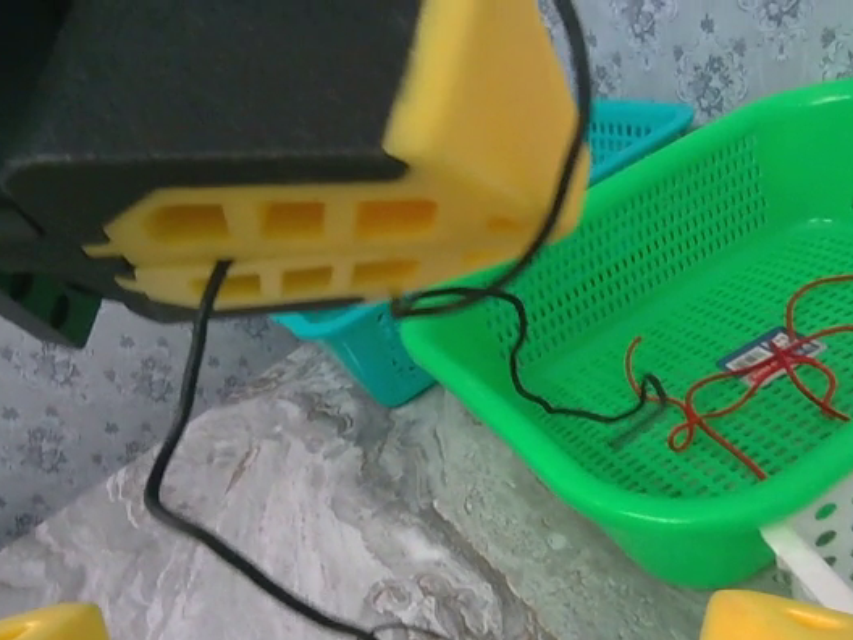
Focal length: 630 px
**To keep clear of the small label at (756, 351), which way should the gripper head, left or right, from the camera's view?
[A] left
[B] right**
[A] left

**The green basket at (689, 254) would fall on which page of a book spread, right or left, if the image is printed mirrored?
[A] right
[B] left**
[B] left

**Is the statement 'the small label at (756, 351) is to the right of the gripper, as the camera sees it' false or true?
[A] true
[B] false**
[A] true

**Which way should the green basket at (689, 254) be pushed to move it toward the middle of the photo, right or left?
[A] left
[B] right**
[A] left

